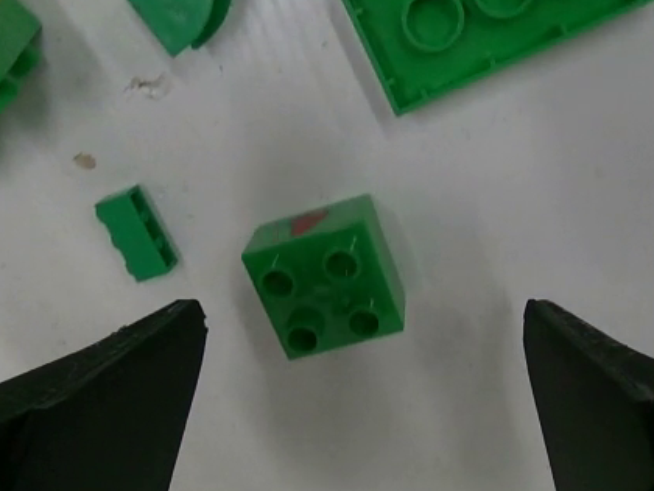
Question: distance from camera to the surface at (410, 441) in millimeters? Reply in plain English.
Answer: I'd say 188 millimetres.

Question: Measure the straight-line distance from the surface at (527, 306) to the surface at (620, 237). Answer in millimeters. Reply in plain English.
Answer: roughly 31 millimetres

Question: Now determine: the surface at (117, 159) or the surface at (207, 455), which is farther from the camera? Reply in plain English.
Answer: The surface at (207, 455) is the farther one.

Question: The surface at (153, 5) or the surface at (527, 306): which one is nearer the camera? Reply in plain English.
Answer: The surface at (153, 5) is closer.

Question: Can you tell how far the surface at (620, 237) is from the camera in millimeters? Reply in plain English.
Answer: I'd estimate 152 millimetres.

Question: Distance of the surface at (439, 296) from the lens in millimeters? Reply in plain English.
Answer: 166 millimetres.

